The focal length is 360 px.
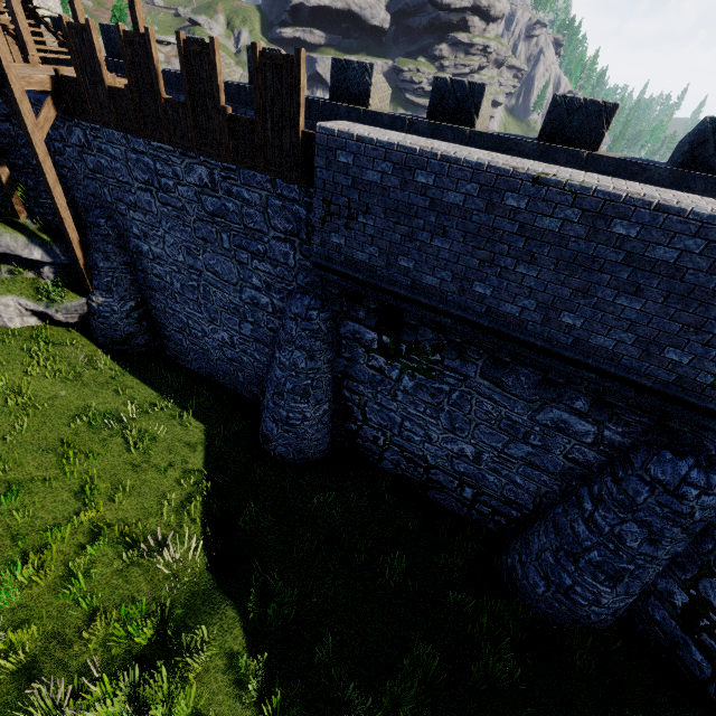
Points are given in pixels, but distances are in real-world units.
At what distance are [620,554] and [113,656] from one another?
30.9 feet

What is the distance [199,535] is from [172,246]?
831 centimetres

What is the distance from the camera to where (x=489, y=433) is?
855 cm

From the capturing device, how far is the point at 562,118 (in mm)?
8000

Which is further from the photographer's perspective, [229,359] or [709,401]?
[229,359]

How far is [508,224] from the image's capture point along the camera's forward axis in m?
5.68

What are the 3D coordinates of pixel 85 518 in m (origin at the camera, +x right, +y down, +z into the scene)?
(-6.20, 3.65, 8.15)

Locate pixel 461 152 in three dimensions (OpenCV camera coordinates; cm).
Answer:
(162, -322, 562)

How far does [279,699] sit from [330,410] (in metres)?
6.25

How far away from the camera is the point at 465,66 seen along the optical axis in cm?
7488

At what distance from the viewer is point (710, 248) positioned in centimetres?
463

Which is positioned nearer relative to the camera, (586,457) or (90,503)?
(586,457)

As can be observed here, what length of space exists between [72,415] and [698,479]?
1496cm

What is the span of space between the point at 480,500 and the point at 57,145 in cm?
1680

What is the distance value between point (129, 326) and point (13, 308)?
11.9 ft

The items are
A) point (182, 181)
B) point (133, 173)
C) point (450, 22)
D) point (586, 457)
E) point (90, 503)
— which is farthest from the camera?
point (450, 22)

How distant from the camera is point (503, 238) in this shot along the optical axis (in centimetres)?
581

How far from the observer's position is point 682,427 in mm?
6012

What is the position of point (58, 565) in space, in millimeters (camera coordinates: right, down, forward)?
(-6155, 4268, 7363)

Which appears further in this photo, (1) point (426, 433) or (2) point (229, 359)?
(2) point (229, 359)

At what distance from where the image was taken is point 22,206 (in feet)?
40.7

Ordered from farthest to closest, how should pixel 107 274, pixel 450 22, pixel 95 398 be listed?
pixel 450 22 > pixel 107 274 > pixel 95 398

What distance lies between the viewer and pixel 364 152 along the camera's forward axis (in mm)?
6250
